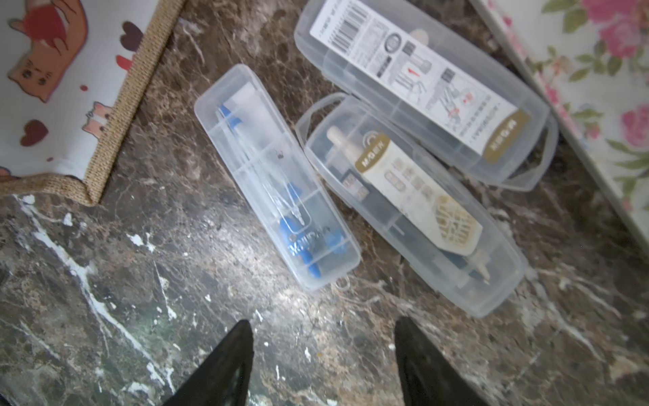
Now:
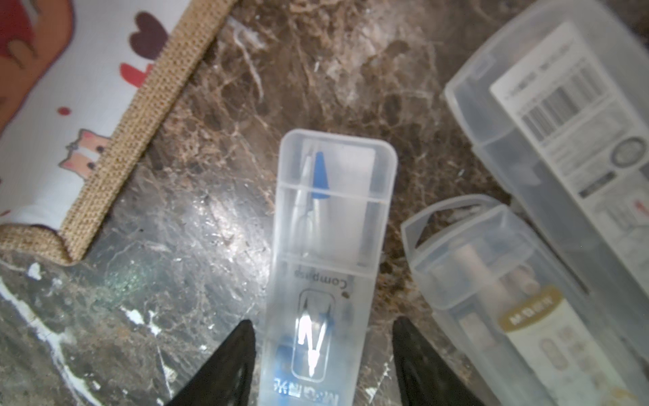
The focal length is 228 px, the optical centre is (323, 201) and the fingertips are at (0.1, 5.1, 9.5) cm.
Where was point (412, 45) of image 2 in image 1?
[287, 11]
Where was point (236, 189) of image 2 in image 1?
[194, 128]
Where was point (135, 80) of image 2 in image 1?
[125, 65]
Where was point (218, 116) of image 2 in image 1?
[179, 81]
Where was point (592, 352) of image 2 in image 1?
[418, 173]
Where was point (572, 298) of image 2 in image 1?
[397, 141]
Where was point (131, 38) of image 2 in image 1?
[121, 38]
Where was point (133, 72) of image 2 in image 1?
[124, 61]
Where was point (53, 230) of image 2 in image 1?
[79, 180]
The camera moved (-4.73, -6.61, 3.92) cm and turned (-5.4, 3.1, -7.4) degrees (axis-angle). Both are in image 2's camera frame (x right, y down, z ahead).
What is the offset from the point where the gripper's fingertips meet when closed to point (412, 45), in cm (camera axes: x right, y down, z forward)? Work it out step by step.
Match in image 1: (287, 11)
Lens distortion: small
Without the rotation = (287, 11) rotated by (5.4, -3.1, 7.4) degrees = (299, -35)
Shift in x = 299 - 412 = -113 px
Pixels from centre = 299 - 323 = -24 px
Depth = (focal length * move right - pixels from centre * move ahead) / shift = (228 * (-4.73) - (-24) * 3.92) / (-113) = (-1078.44 - (-94.08)) / (-113) = -984.36 / (-113) = 8.7 cm
Right of the camera ~ 3.4 cm
Down from the camera ~ -5.6 cm
Offset = (right, down, depth) - fingertips = (3.4, -5.6, 8.7) - (0.1, 5.1, 9.5) = (3.3, -10.7, -0.8) cm
Would the fingertips close on that exact spot? no
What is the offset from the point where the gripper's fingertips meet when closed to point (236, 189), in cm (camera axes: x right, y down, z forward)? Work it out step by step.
Match in image 1: (194, 128)
Lens distortion: small
Without the rotation = (194, 128) rotated by (5.4, -3.1, 7.4) degrees = (184, 82)
Shift in y = 82 - 189 = -107 px
Pixels from centre = 82 - 201 = -119 px
Depth = (focal length * move down - pixels from centre * move ahead) / shift = (228 * (-6.61) - (-119) * 3.92) / (-107) = (-1507.08 - (-466.48)) / (-107) = -1040.6 / (-107) = 9.7 cm
Right of the camera = (x - centre x) * depth / focal length = (236 - 323) * 9.7 / 228 = -3.7 cm
Down from the camera = (y - centre y) * depth / focal length = (189 - 201) * 9.7 / 228 = -0.5 cm
Offset = (right, down, depth) - fingertips = (-3.7, -0.5, 9.7) - (0.1, 5.1, 9.5) = (-3.8, -5.6, 0.2) cm
Would the fingertips close on that exact spot? no
